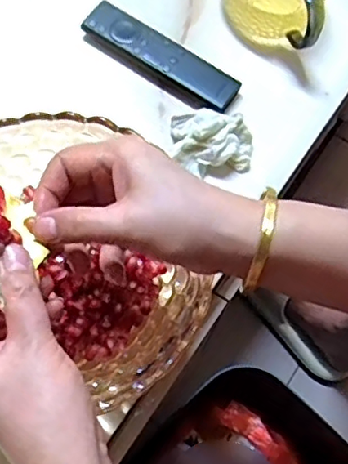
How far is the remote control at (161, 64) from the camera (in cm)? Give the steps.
Edges: (89, 13), (232, 103)
Real size across the view ≈ 15.8 cm
Apparent size = √((232 − 89)² + (103 − 13)²) = 169 px
Focal length ≈ 570 px
Depth = focal length × real size / apparent size = 570 × 15.8 / 169 = 53.3 cm
